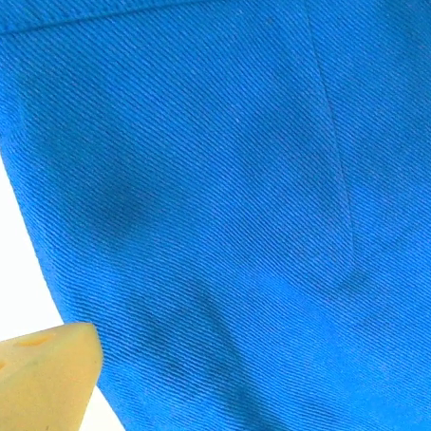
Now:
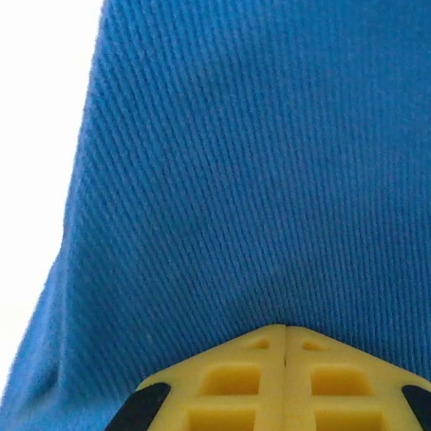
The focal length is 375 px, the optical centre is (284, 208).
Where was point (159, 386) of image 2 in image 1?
on the gripper
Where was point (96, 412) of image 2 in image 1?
out of view
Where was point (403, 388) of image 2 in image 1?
on the gripper
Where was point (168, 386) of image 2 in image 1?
on the gripper
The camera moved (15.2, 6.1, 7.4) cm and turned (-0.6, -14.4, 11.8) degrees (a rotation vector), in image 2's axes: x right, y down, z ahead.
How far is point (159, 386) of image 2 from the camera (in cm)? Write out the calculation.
Same point in image 1: it moves with the camera, so can't triangulate
Depth by eye ≈ 6.3 cm
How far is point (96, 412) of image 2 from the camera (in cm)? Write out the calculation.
Same point in image 1: out of view, so can't triangulate
Depth by eye ≈ 8.2 cm
